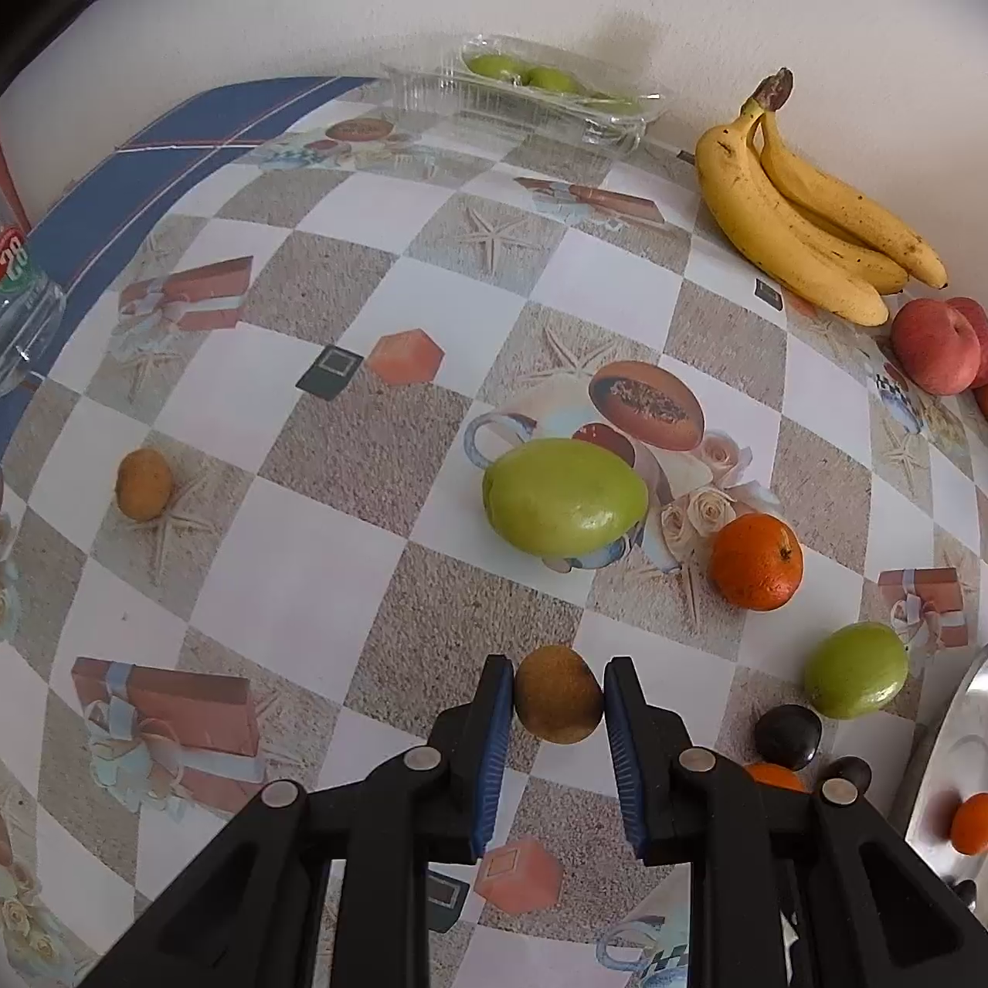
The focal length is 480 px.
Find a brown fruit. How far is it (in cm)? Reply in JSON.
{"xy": [559, 702], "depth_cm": 11.2}
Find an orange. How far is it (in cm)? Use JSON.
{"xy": [757, 552], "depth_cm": 15.7}
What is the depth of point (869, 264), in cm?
23.6
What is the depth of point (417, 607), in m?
0.154
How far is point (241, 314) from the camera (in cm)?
16.6
